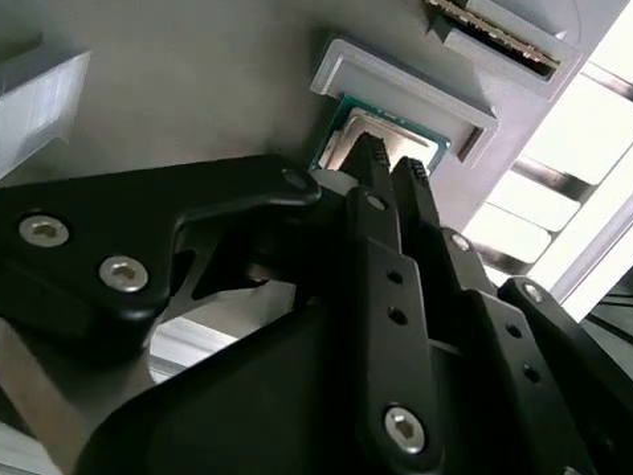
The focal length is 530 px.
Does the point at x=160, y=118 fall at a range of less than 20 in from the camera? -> yes
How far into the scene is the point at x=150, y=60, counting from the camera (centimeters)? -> 16.7
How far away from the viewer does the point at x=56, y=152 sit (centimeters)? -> 18.7
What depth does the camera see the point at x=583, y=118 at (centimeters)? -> 17.4
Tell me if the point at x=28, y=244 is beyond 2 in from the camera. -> yes
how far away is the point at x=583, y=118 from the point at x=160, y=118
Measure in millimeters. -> 145
